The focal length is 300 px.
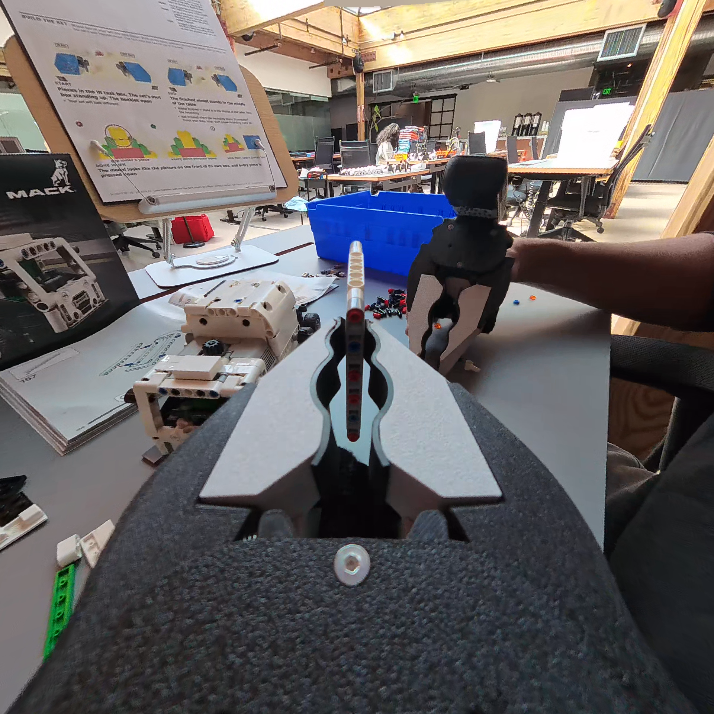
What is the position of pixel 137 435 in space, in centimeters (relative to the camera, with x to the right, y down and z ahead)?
(-17.8, 6.3, 24.3)

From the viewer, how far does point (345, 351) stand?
132 millimetres

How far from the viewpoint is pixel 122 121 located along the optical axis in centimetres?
41.7

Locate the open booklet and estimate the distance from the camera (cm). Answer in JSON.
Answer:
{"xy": [58, 386], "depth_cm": 28.9}

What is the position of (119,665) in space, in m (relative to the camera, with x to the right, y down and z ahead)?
(-0.031, 0.041, 0.040)

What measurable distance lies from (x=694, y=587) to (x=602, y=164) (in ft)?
10.585

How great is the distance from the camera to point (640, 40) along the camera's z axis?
14.927 feet

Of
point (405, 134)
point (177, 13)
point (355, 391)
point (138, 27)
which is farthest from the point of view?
point (405, 134)

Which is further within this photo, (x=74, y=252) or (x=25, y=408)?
(x=74, y=252)

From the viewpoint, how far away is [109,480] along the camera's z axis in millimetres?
210

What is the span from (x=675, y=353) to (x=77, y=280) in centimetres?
72.0

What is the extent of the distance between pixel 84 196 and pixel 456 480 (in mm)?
476

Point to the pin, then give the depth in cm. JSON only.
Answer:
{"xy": [469, 365], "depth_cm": 29.8}

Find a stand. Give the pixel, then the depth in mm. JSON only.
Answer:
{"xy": [147, 96], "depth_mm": 436}

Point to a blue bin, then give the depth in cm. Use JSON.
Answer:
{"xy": [378, 228], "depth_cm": 49.6}

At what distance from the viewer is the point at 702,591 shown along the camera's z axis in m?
0.176

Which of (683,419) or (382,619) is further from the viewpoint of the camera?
(683,419)

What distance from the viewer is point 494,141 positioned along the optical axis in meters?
4.383

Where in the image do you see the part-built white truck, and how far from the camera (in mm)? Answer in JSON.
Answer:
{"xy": [239, 320], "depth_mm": 212}

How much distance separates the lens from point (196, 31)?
1.597 feet

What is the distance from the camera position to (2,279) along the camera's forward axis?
0.984 ft

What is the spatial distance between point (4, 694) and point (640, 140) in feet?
11.119

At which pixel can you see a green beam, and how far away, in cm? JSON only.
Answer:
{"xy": [58, 614], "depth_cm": 14.7}
